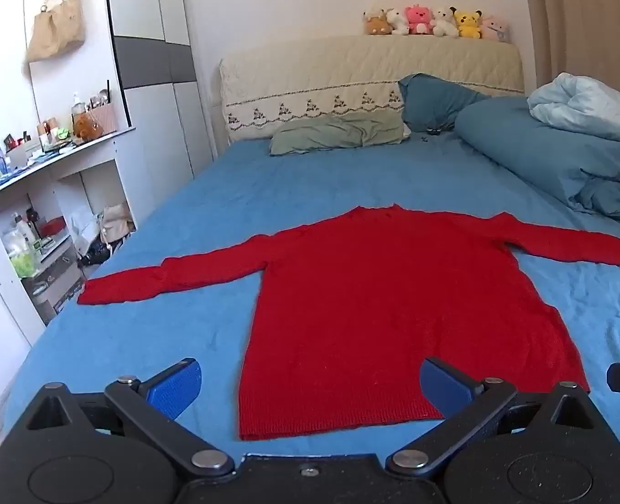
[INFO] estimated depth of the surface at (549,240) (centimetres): 49.3
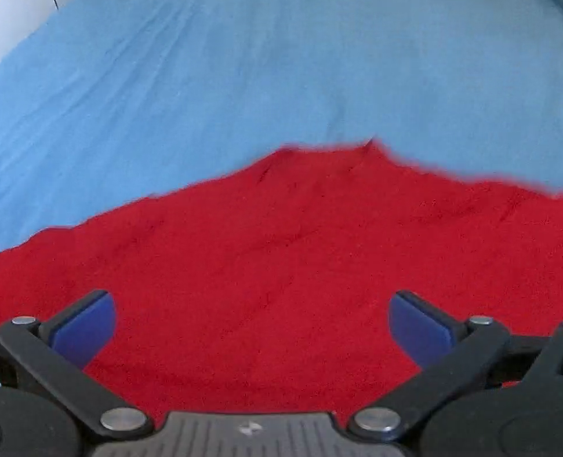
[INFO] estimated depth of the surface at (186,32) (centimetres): 71.2
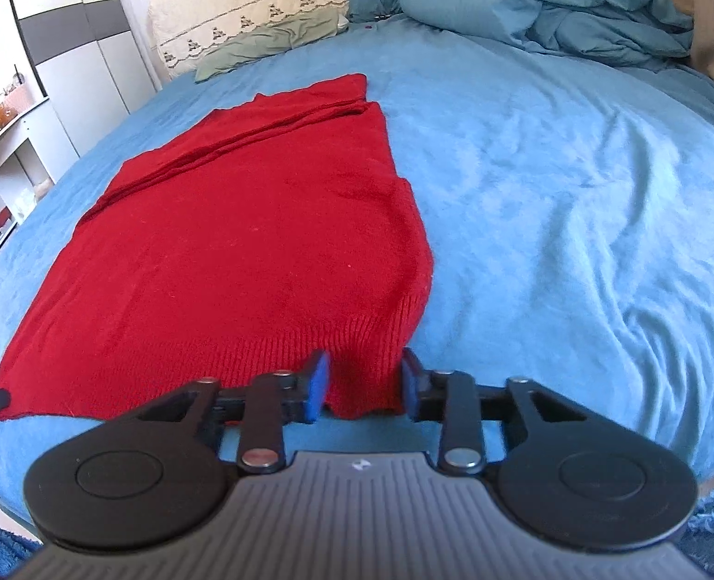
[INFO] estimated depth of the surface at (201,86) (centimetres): 101.2
